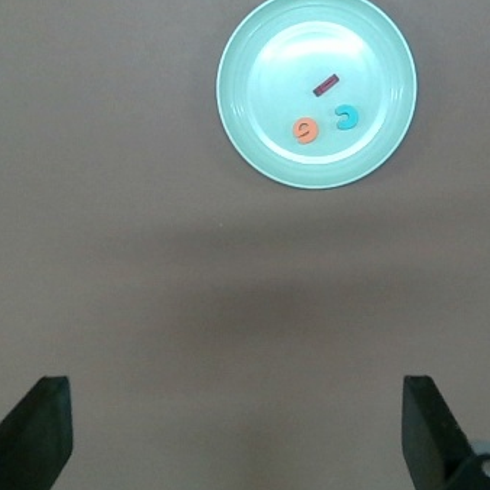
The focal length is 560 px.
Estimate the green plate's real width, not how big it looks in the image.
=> 0.198 m
